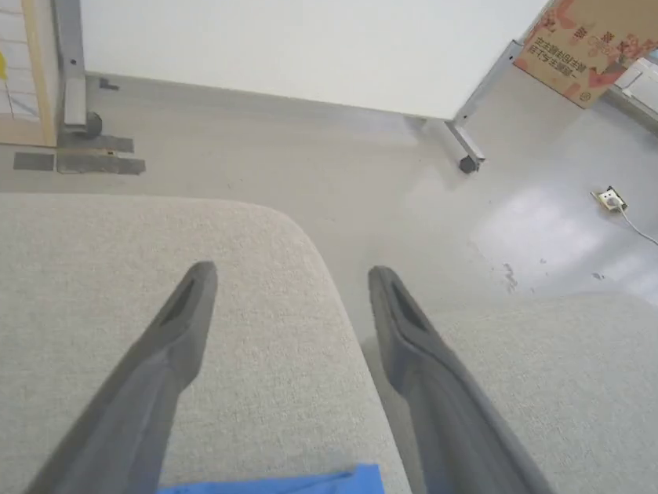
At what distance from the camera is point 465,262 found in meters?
1.052

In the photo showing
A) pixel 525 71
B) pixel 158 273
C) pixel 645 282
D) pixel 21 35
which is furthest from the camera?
pixel 525 71

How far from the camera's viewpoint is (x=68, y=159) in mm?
746

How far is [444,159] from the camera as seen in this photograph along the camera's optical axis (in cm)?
132.6

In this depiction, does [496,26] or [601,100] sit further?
[601,100]

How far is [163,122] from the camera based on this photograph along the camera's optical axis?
932 mm

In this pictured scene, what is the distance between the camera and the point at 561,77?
6.821 feet

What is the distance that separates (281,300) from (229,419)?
0.116m

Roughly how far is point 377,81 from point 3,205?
104.0 cm

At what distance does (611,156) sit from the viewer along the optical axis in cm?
186.0

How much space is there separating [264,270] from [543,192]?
4.388 feet

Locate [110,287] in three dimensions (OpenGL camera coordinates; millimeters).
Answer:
(-172, -33, -289)

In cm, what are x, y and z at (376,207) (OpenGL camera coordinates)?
(12.6, 10.3, -105.0)

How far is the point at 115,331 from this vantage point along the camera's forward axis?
27.0cm

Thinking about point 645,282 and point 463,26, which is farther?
point 645,282

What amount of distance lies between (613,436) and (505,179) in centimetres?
111.6

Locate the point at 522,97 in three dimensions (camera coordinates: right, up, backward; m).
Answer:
(0.906, 0.701, -1.920)

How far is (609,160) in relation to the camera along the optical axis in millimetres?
1815

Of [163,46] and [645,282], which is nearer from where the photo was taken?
[163,46]

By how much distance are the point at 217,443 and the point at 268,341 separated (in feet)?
0.293

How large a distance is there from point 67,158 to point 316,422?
771 millimetres

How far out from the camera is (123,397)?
6.4 cm

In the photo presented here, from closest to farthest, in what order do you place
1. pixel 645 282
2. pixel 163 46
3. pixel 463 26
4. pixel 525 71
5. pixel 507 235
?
pixel 163 46, pixel 463 26, pixel 507 235, pixel 645 282, pixel 525 71
